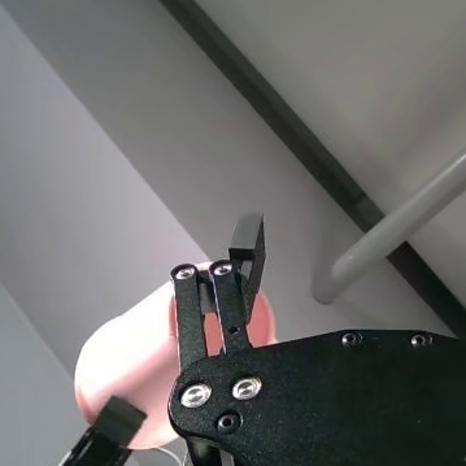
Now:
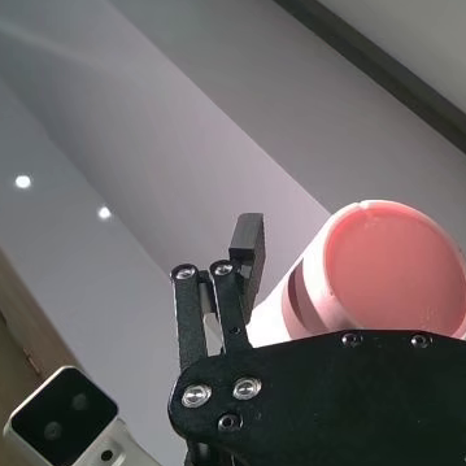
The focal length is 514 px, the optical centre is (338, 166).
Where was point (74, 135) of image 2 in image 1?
out of view
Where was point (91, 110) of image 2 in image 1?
out of view
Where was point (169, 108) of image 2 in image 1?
[17, 82]
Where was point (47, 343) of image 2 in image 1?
out of view
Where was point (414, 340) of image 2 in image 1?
on the gripper
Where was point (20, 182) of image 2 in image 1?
out of view
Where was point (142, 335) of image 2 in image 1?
out of view
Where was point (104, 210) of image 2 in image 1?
out of view
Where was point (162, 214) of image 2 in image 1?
out of view
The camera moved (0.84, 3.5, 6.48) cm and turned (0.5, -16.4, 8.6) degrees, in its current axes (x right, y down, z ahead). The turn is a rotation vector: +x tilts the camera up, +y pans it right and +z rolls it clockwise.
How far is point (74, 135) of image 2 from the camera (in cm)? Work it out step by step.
In image 1: out of view, so can't triangulate
Depth by eye ≈ 127.1 cm
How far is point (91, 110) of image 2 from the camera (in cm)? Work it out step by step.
In image 1: out of view, so can't triangulate
Depth by eye ≈ 115.2 cm
